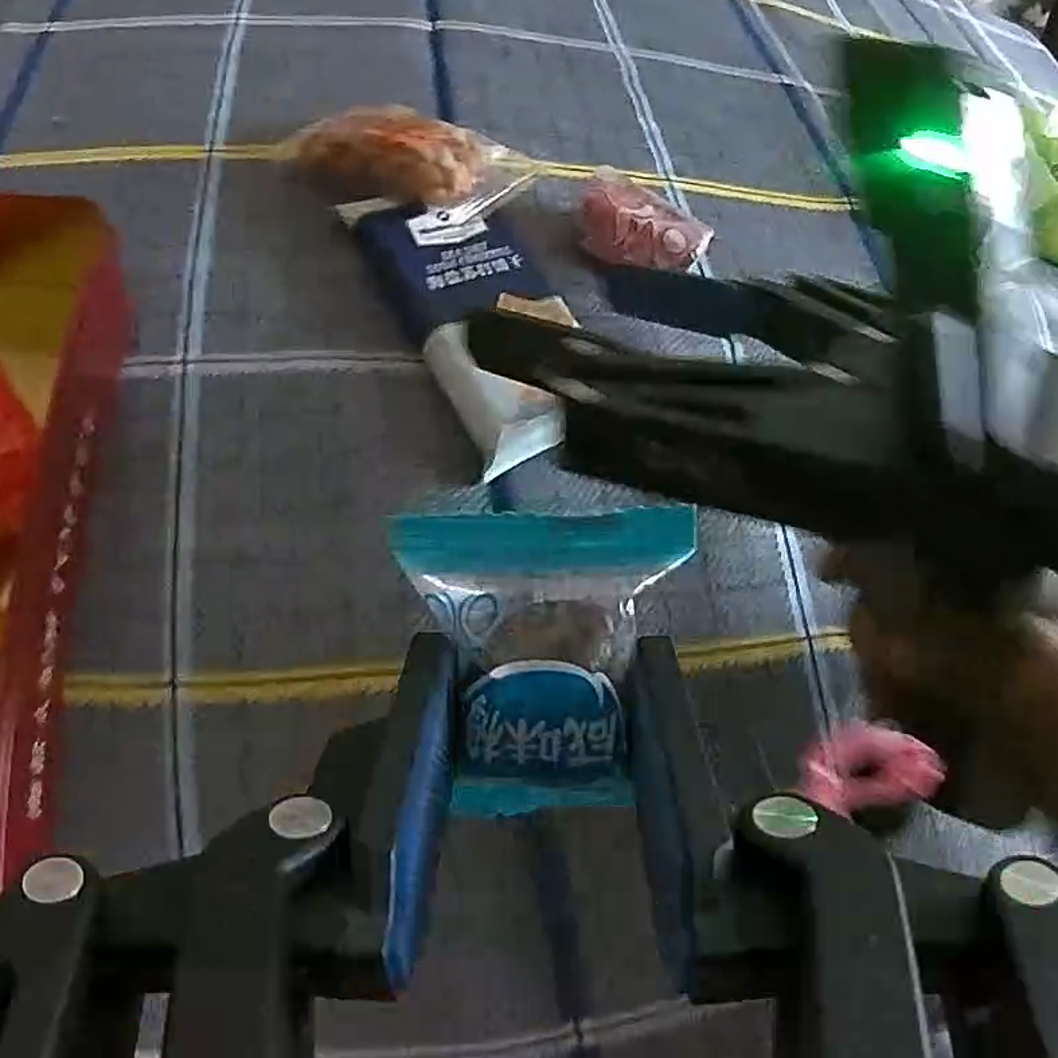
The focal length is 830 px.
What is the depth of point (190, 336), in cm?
27.1
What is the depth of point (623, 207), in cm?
31.1
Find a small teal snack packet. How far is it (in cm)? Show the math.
Pixel: (537, 596)
Edge pixels: (542, 514), (551, 807)
Size in the image = √((551 - 542)² + (807 - 514)²) = 293 px
Physical size ≈ 4.7 cm
Distance from the camera = focal length · physical size / size in the image = 830 · 4.7 / 293 = 13.3 cm
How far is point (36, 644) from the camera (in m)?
0.181
